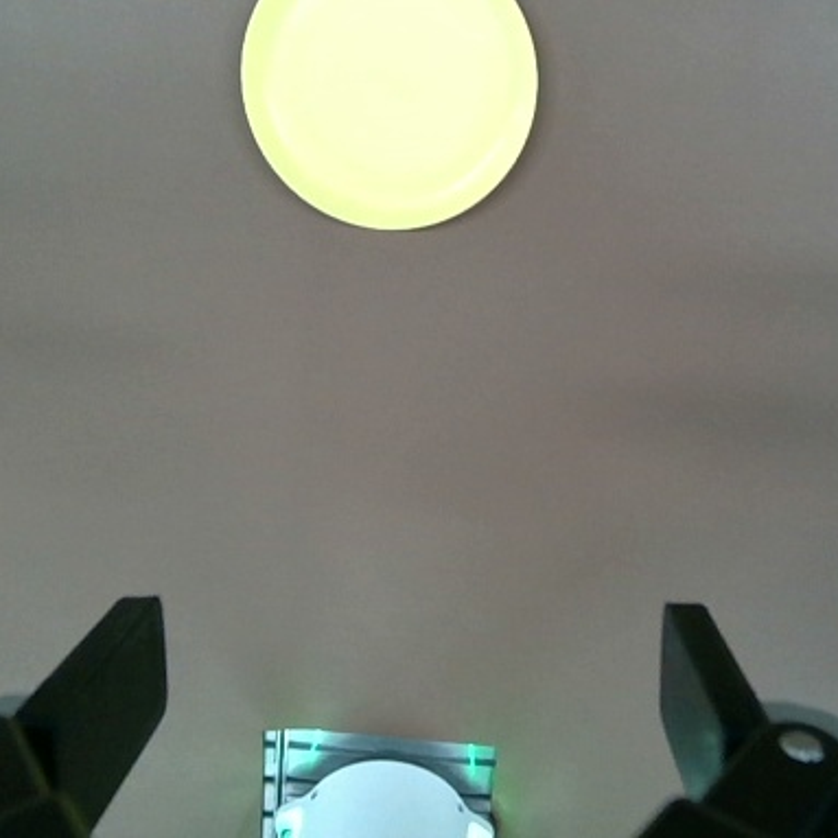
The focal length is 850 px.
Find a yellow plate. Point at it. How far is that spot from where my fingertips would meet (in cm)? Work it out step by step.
Where the fingertips would meet: pixel (422, 624), depth ≈ 16.4 cm
Yellow plate: pixel (388, 73), depth ≈ 54.0 cm
Ahead = object depth − fingertip depth = 54.0 − 16.4 = 37.6 cm
Right of the fingertips ≈ -4.6 cm
Down from the fingertips ≈ -21.5 cm
Straight-line distance = √(ahead² + right² + down²) = √(37.6² + (-4.6)² + (-21.5)²) = 43.6 cm
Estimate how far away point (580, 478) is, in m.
0.627
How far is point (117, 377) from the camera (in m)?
0.605
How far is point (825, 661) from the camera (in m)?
0.676
